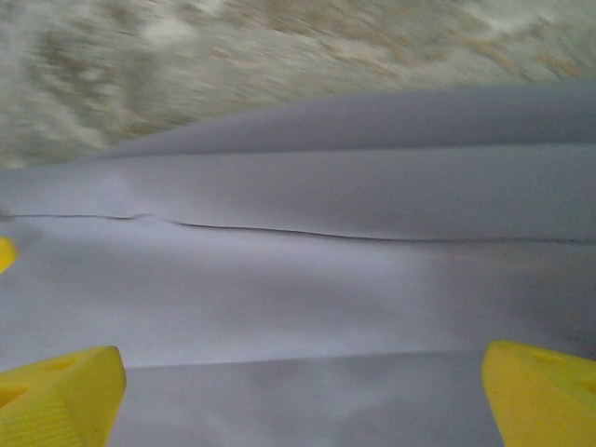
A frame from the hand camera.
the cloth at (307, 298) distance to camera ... 6.0 inches
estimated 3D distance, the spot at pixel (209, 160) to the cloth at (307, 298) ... 3.2 inches
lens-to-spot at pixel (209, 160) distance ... 6.8 inches
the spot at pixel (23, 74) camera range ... 9.9 inches
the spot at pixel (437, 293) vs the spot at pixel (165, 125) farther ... The spot at pixel (165, 125)
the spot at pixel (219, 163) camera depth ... 6.8 inches
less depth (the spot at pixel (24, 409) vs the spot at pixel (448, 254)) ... The spot at pixel (24, 409)
